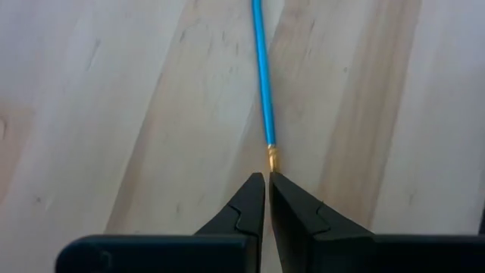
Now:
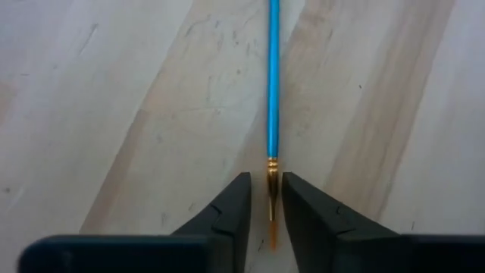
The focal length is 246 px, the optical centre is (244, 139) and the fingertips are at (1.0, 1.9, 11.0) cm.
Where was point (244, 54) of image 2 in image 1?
[234, 53]
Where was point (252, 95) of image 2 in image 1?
[246, 91]
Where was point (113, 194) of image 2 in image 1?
[130, 198]
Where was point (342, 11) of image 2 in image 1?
[321, 5]
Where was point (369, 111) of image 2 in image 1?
[354, 93]
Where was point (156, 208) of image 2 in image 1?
[169, 208]
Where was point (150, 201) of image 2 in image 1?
[163, 201]
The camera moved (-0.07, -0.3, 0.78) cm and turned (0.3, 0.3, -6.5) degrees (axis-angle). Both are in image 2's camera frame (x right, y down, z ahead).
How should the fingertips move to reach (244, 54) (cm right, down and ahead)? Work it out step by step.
Match in image 1: (234, 53)
Lens distortion: small
Without the rotation = (234, 53) rotated by (-0.3, -0.3, 6.5) degrees = (242, 54)
Parallax in x = 242 - 244 = -2 px, too small to triangulate
Estimated depth: about 10.0 cm
Right of the camera = (x - centre x) * depth / focal length = (244 - 244) * 10.0 / 246 = 0.0 cm
Down from the camera = (y - centre y) * depth / focal length = (54 - 139) * 10.0 / 246 = -3.5 cm
From the fingertips = (right, down, depth) - fingertips = (0.0, -3.5, 10.0) - (1.0, 1.9, 11.0) = (-1.0, -5.4, -1.0) cm
Between the fingers? no
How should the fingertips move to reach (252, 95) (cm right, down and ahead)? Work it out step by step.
Match in image 1: (246, 91)
Lens distortion: small
Without the rotation = (246, 91) rotated by (-0.3, -0.3, 6.5) degrees = (250, 93)
Parallax in x = 250 - 252 = -2 px, too small to triangulate
Estimated depth: about 10.0 cm
Right of the camera = (x - centre x) * depth / focal length = (252 - 244) * 10.0 / 246 = 0.3 cm
Down from the camera = (y - centre y) * depth / focal length = (95 - 139) * 10.0 / 246 = -1.8 cm
From the fingertips = (right, down, depth) - fingertips = (0.3, -1.8, 10.0) - (1.0, 1.9, 11.0) = (-0.7, -3.7, -1.0) cm
Between the fingers? no
